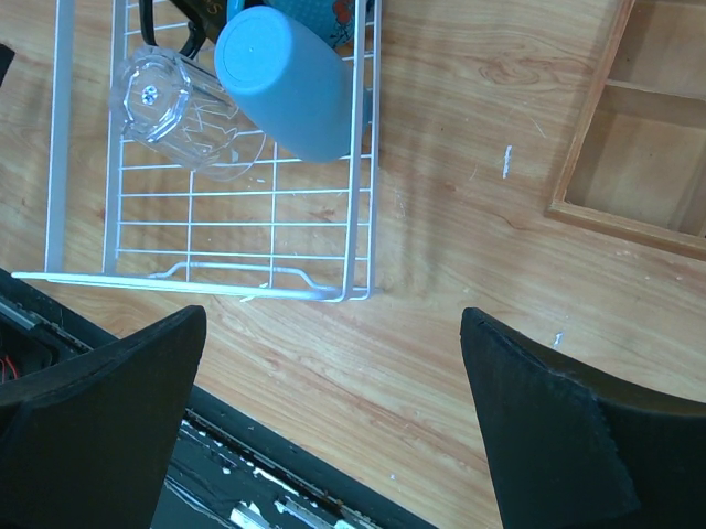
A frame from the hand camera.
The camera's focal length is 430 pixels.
Distance of the spot at pixel 316,325 from the lens? (in inches) A rough figure will do.
=> 15 inches
Distance of the spot at pixel 177,265 from the lens? (in inches) A rough figure will do.
=> 17 inches
Distance of the spot at pixel 47,39 from the lens? (in inches) A rough figure will do.
=> 20 inches
Distance of the spot at pixel 500,403 from the lens? (in inches) A rough figure will do.
=> 4 inches
Distance of the spot at pixel 506,359 from the lens? (in inches) A rough figure will do.
=> 4 inches
Distance of the spot at pixel 233,503 from the lens? (in inches) A rough figure will do.
=> 16 inches
